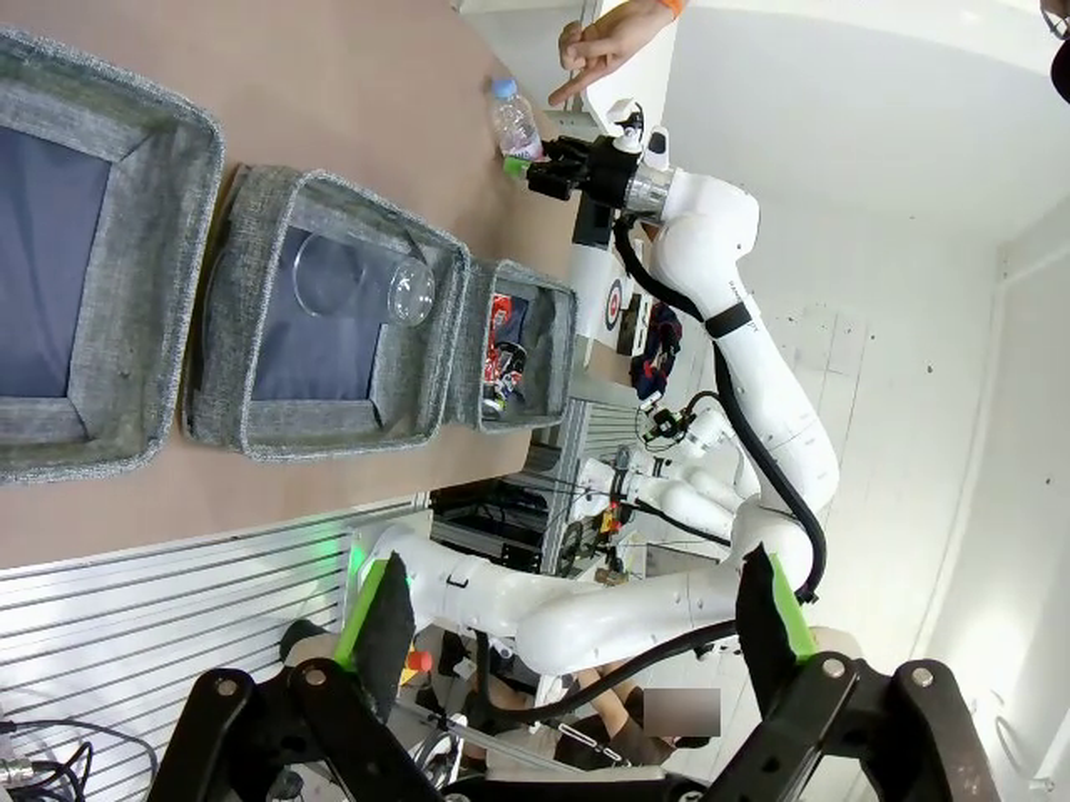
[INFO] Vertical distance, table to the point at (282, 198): 7.8 centimeters
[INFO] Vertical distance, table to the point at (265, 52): 0.0 centimeters
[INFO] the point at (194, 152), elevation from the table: 6.3 centimeters
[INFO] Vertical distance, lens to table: 40.4 centimeters
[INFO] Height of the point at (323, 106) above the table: 0.0 centimeters
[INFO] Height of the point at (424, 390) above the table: 5.8 centimeters
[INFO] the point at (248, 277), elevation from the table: 6.3 centimeters
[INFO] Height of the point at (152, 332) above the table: 5.2 centimeters
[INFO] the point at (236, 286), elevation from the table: 5.0 centimeters
